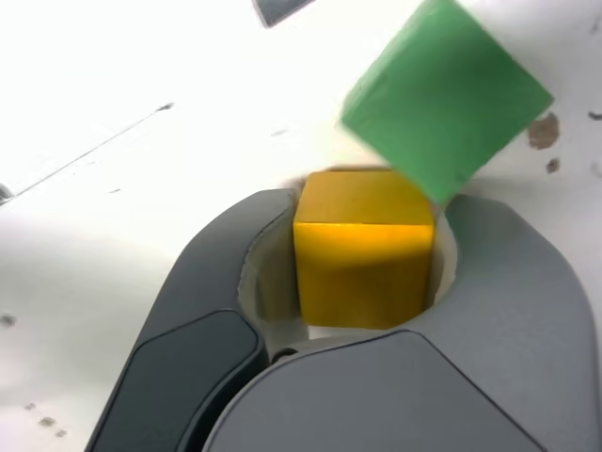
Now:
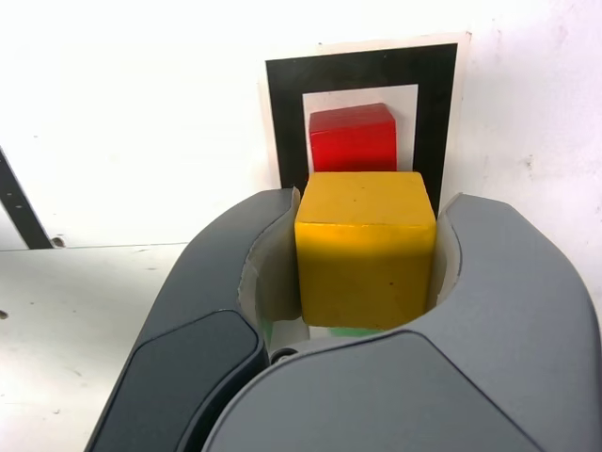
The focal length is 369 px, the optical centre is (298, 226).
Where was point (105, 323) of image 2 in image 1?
[108, 301]
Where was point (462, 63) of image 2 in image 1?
out of view
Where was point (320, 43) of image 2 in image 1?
out of view
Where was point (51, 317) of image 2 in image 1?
[52, 310]
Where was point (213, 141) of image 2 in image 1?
out of view
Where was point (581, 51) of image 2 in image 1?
out of view
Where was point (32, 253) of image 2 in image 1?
out of view
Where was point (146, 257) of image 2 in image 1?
[100, 173]
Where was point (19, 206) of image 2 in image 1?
out of view
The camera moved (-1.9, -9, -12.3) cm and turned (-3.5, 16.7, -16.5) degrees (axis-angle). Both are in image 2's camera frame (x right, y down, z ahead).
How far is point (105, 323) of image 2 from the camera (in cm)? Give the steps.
Match in image 1: (108, 301)
Lens distortion: small
With the camera's turn undone = (108, 301) rotated by (3.5, -16.7, 16.5) degrees = (-69, 205)
Shift in x = -69 - 105 = -174 px
Pixels from centre = -69 - 298 = -367 px
Depth = (focal length · move right - pixels from centre · move ahead) / shift = (369 · (-1.9) - (-367) · (-12.3)) / (-174) = (-701.1 - 4514.1) / (-174) = -5215.2 / (-174) = 30.0 cm
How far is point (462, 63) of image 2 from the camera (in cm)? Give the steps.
Match in image 1: out of view, so can't triangulate
Estimated depth ≈ 18.7 cm
